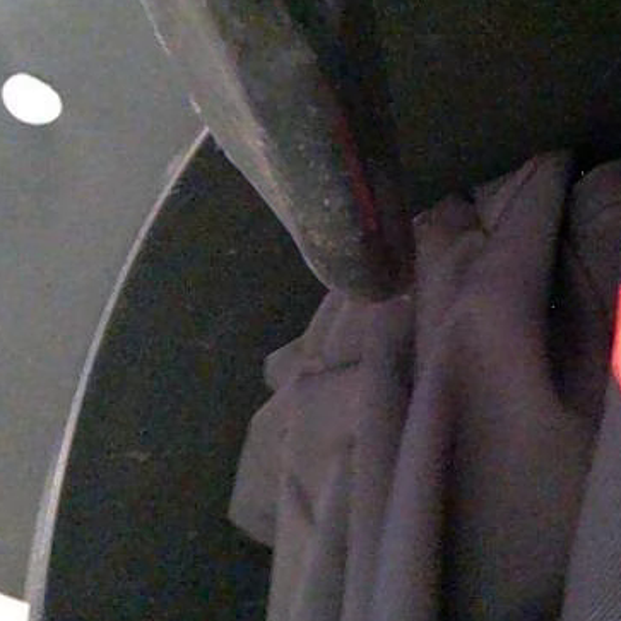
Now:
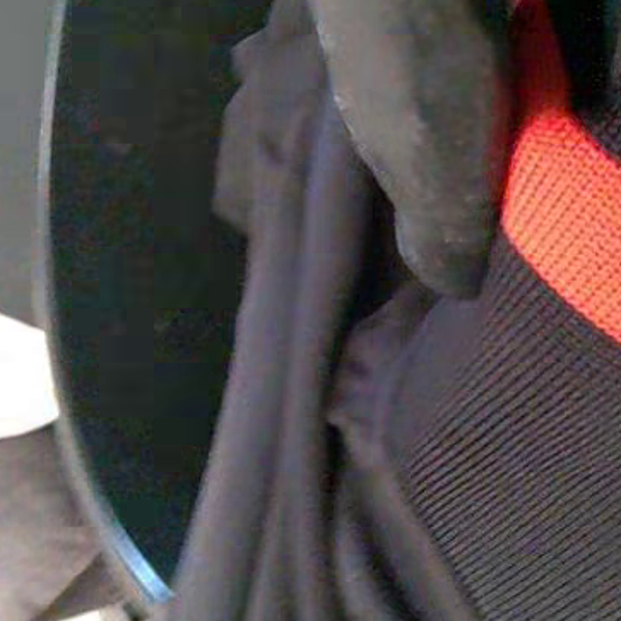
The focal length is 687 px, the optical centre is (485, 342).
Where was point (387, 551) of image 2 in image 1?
out of view
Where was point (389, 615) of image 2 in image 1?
out of view
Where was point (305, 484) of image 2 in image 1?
out of view
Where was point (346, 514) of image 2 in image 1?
out of view
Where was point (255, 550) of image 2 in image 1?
out of view
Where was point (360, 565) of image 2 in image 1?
out of view
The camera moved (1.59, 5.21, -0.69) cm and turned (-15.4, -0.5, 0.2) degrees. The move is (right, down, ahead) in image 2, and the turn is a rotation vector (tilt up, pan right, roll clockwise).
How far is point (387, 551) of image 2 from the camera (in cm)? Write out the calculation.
Same point in image 1: out of view, so can't triangulate
Estimated depth ~ 9.1 cm
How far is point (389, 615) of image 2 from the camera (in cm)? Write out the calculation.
Same point in image 1: out of view, so can't triangulate
Estimated depth ~ 9.0 cm
